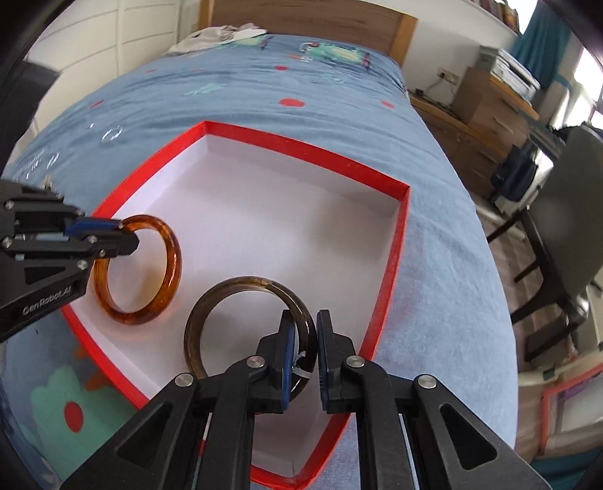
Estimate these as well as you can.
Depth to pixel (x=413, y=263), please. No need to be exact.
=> 7 in
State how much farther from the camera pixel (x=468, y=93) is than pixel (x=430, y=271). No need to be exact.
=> 31 in
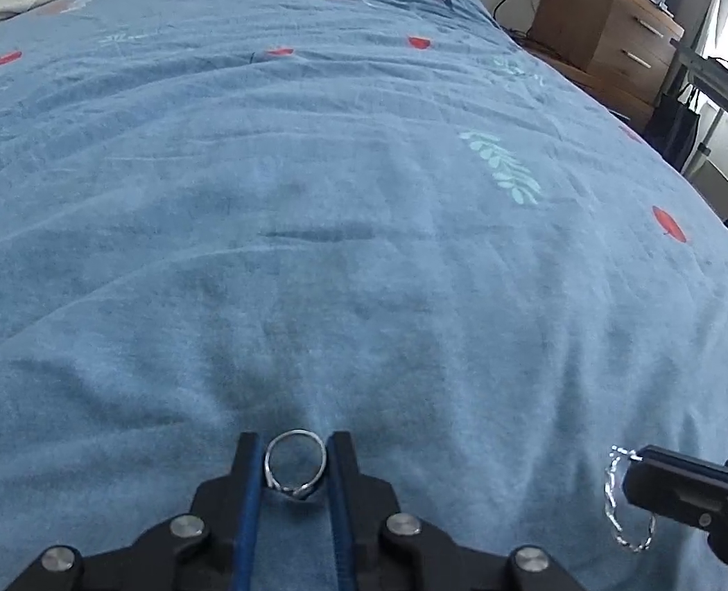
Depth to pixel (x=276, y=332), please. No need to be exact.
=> 6 in
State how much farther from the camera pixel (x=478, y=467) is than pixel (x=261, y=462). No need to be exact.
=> 1 in
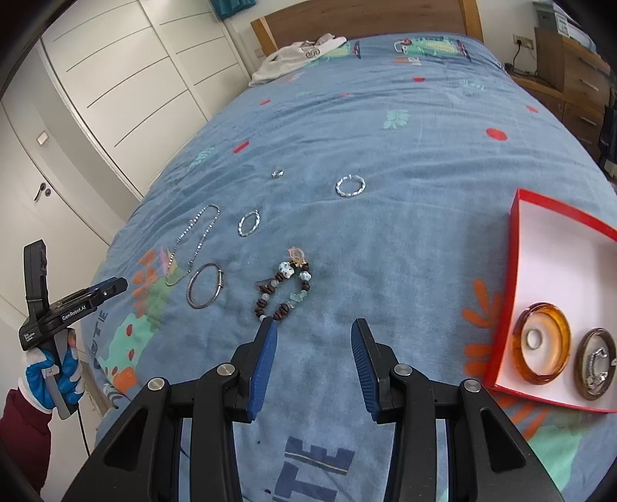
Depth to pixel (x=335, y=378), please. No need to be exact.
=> 7 in
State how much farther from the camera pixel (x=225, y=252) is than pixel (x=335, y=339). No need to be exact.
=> 5 in
